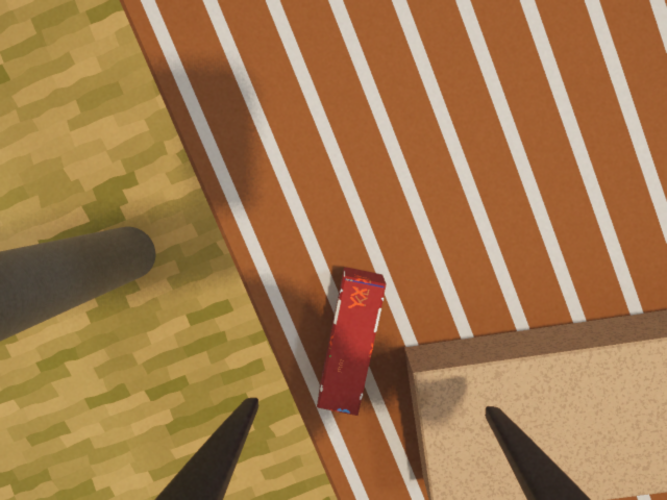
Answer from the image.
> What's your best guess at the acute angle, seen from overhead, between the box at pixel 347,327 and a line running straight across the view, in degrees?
79°.
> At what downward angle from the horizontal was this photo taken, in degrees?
82°.
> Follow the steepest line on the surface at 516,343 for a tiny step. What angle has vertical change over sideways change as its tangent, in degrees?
90°.
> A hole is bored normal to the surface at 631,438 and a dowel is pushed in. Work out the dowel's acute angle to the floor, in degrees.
90°.
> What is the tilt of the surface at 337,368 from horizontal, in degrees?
0°.
